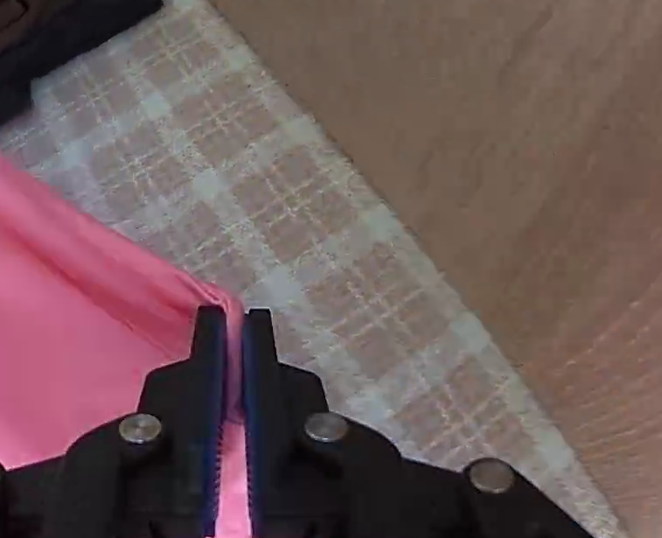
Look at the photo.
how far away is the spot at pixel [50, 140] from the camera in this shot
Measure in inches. 8.2 inches
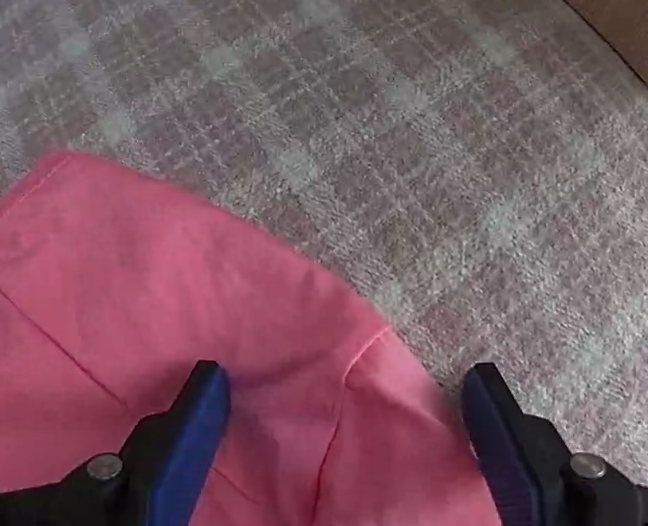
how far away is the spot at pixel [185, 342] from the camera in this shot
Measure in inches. 4.9 inches
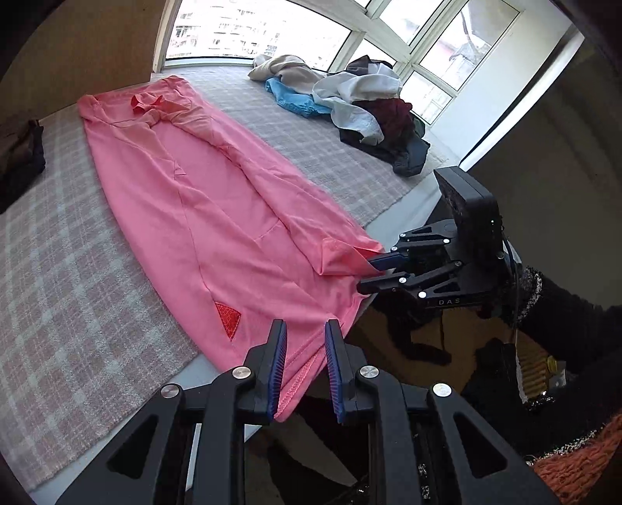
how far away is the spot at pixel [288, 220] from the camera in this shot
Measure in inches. 10.4 inches
